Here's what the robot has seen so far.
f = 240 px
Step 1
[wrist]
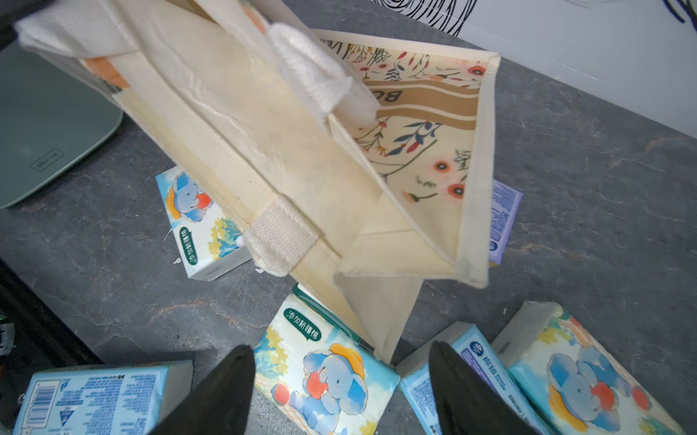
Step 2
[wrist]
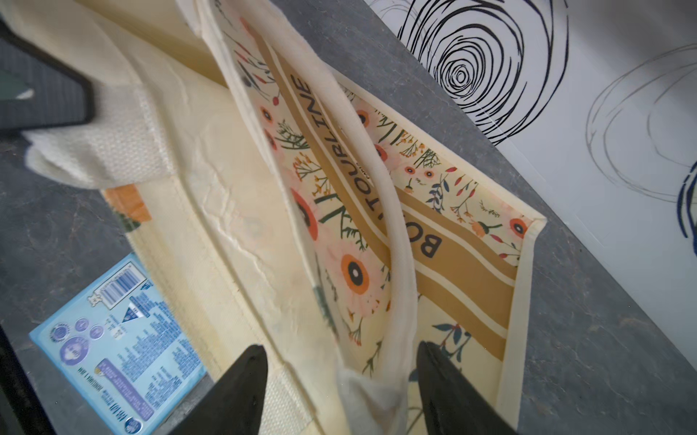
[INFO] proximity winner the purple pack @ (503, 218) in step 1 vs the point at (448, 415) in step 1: point at (448, 415) in step 1
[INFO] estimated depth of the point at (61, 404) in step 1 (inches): 9.1
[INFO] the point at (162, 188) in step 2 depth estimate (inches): 4.8
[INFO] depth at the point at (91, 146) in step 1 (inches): 14.8
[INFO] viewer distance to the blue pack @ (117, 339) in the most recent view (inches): 8.9
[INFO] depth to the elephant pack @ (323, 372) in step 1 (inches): 9.5
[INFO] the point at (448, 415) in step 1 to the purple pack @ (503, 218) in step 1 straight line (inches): 10.2
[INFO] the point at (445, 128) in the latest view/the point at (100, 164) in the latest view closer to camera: point at (100, 164) in the latest view
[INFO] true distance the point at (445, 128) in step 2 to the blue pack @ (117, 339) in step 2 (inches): 21.1
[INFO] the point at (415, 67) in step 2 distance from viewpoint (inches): 19.4
